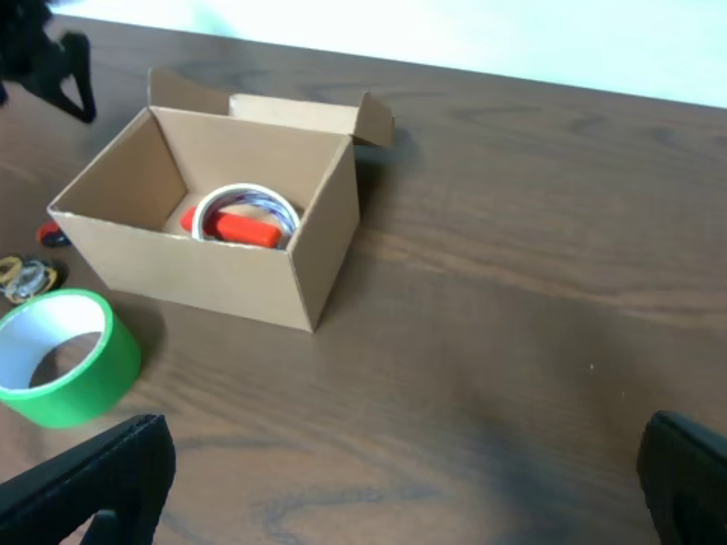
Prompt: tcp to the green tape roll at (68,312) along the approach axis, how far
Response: 25.7 centimetres.

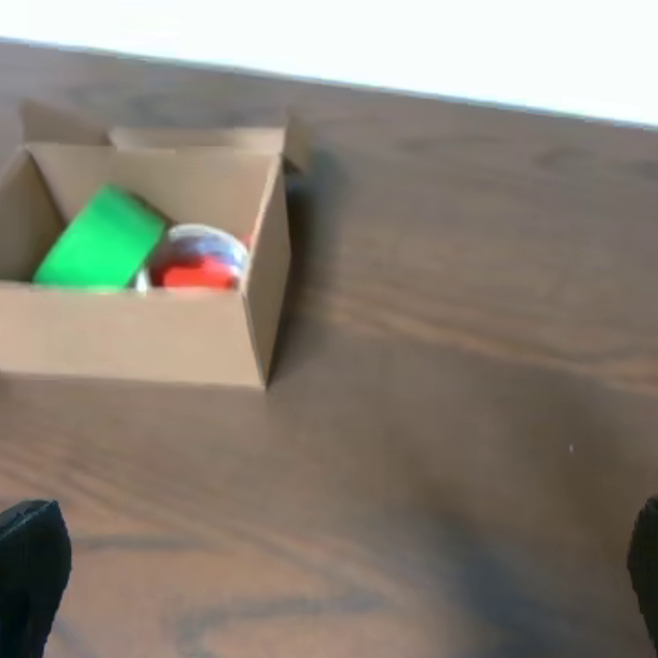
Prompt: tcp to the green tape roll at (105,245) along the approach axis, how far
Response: 31.6 centimetres.

